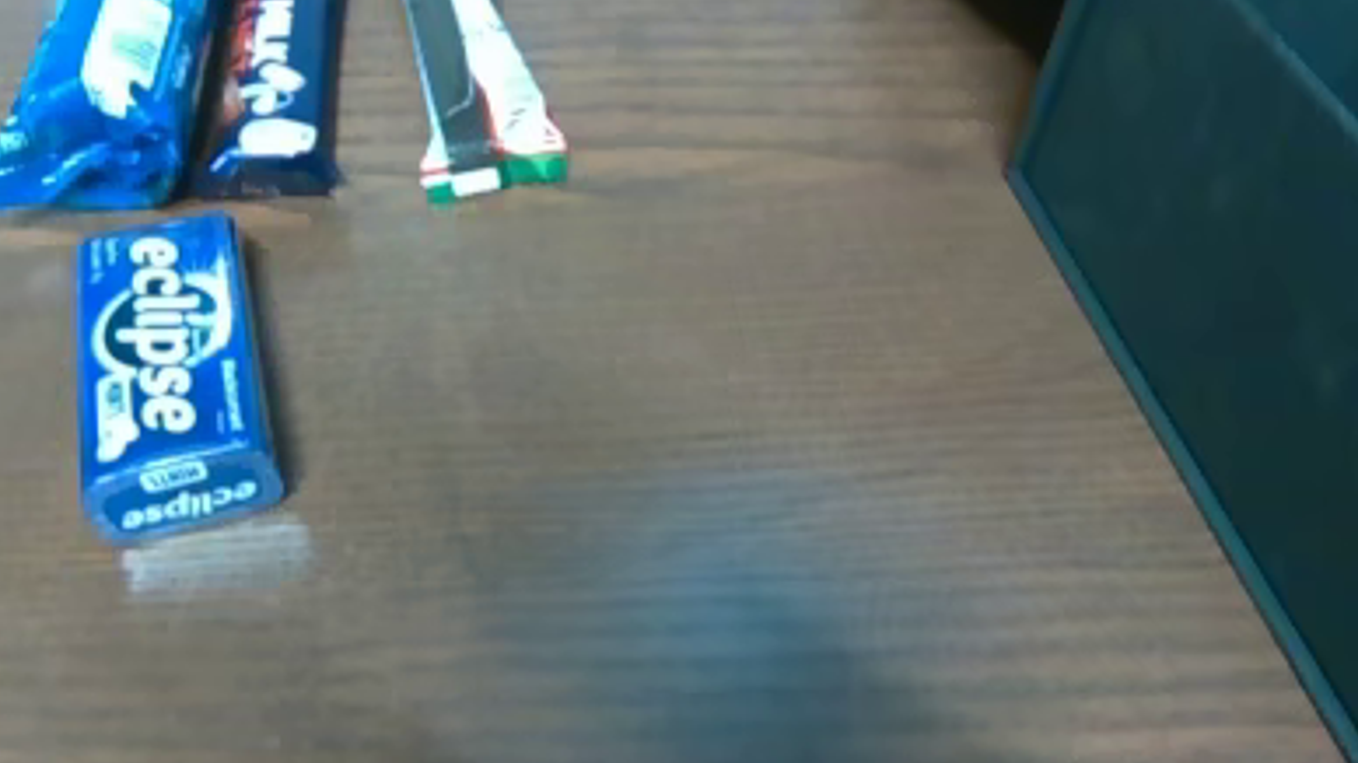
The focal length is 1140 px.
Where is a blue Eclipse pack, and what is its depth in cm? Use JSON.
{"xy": [180, 460], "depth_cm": 23.4}
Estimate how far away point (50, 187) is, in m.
0.299
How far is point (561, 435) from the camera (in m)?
0.259
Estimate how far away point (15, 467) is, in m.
0.262
